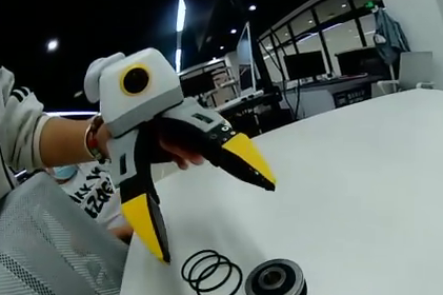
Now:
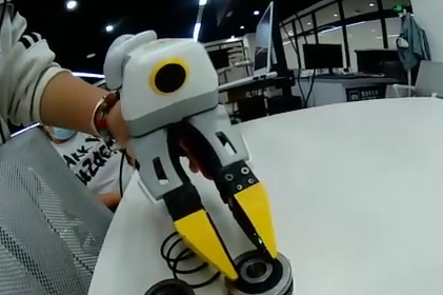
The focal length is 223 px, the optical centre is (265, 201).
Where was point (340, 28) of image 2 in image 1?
[317, 35]
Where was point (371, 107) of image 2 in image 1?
[360, 108]
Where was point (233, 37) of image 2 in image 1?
[214, 58]
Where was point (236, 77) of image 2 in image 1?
[223, 99]
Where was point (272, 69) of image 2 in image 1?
[257, 86]
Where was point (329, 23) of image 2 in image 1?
[306, 31]
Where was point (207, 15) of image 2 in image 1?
[186, 40]
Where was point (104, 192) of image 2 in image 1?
[114, 226]
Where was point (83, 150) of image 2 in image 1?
[86, 188]
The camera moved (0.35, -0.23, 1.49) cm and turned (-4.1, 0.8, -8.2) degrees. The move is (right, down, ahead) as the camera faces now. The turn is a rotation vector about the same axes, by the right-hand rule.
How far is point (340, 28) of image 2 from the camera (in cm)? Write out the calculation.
In image 1: (317, 35)
Lens distortion: too large to triangulate
Depth ≈ 308.5 cm
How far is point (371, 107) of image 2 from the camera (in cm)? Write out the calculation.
In image 1: (360, 108)
Lens distortion: too large to triangulate
Depth ≈ 54.5 cm
